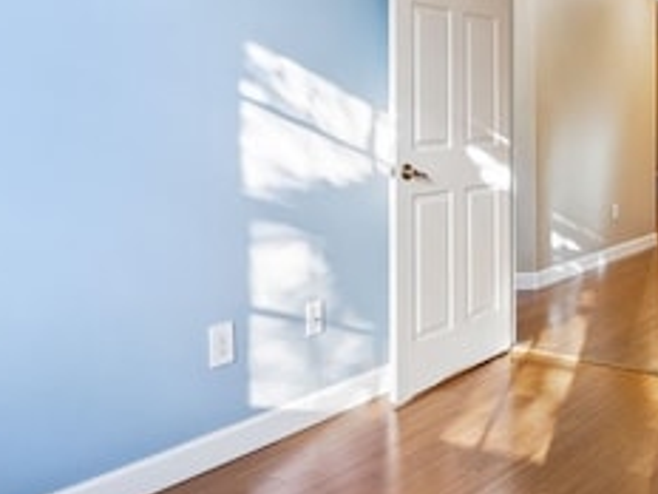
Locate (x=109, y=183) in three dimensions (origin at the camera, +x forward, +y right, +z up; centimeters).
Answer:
(251, -60, 21)

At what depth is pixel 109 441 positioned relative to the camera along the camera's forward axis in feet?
8.64

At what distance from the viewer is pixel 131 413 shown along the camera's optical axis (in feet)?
8.75

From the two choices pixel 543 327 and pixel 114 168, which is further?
pixel 543 327

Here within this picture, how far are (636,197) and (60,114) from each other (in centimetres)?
502

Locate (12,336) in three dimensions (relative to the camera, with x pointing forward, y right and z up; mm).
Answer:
(2400, -777, -207)

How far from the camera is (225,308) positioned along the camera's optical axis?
2836mm

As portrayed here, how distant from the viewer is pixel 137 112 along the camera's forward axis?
253 centimetres

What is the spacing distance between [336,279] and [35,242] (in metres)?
1.11

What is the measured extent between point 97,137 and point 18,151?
0.21 metres

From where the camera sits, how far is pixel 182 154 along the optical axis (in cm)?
264

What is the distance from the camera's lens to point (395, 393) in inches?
127

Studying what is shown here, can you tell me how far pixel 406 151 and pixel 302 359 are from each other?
88cm

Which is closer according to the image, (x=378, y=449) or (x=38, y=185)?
(x=38, y=185)

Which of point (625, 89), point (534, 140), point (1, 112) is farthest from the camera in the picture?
point (625, 89)

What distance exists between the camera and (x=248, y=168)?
2812 millimetres

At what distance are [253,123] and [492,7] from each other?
4.46 feet

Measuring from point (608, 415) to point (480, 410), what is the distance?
20.1 inches

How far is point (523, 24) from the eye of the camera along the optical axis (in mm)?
4841

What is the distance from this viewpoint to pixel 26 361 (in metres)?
2.44

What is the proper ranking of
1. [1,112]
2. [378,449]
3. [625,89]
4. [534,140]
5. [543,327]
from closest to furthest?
[1,112] < [378,449] < [543,327] < [534,140] < [625,89]

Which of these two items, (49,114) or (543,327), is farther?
(543,327)

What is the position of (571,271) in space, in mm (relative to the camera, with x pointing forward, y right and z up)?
(5363, 1773, -192)
